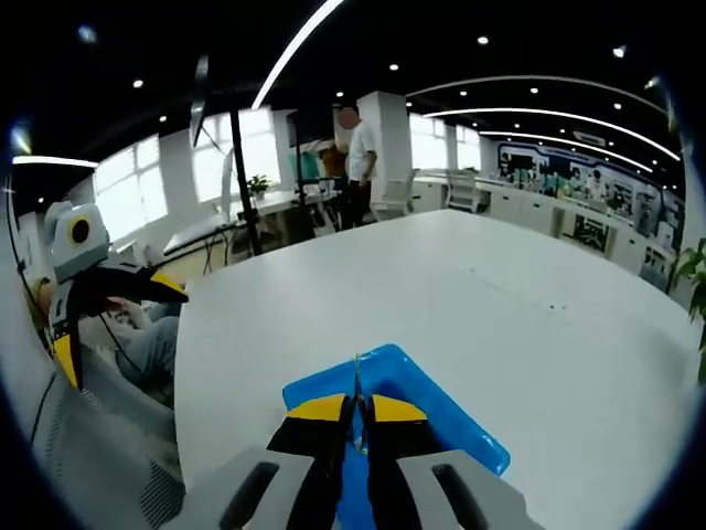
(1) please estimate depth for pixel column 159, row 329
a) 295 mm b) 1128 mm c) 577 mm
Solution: c) 577 mm
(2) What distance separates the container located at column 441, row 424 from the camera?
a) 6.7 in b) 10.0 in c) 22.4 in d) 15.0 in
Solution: a) 6.7 in
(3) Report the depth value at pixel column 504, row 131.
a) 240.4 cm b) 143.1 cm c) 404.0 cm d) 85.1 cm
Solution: c) 404.0 cm
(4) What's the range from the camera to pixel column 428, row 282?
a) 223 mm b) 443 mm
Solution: b) 443 mm
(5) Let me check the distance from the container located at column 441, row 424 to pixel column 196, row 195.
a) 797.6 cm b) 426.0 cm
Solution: b) 426.0 cm
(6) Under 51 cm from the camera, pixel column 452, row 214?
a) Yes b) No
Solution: b) No
